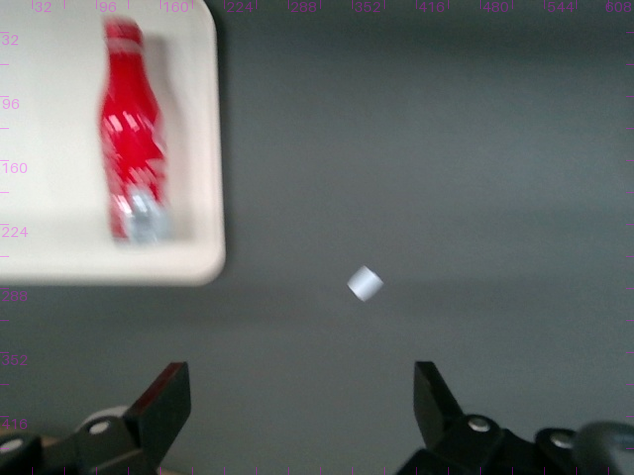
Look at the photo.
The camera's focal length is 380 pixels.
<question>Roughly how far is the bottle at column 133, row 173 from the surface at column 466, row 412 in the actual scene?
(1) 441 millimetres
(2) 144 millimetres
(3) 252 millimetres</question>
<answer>1</answer>
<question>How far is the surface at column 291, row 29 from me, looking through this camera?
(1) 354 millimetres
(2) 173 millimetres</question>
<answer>1</answer>
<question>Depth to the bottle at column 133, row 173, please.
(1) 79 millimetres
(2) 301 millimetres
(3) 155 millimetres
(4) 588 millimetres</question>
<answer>2</answer>
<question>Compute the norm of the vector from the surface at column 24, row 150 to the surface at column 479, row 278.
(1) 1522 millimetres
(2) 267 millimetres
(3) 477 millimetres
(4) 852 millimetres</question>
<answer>3</answer>
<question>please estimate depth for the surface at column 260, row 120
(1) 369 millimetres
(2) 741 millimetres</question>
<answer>1</answer>
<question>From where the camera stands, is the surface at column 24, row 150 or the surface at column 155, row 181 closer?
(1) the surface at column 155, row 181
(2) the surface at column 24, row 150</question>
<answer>1</answer>
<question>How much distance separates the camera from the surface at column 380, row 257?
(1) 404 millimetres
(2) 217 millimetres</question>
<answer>1</answer>
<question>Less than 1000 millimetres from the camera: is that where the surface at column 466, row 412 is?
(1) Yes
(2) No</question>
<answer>1</answer>
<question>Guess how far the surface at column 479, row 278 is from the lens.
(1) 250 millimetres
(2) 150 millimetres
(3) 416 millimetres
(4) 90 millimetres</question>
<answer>3</answer>
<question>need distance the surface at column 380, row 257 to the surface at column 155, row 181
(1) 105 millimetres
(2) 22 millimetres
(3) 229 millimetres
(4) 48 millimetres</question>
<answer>3</answer>
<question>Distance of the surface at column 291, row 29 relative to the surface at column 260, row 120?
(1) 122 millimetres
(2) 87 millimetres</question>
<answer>2</answer>
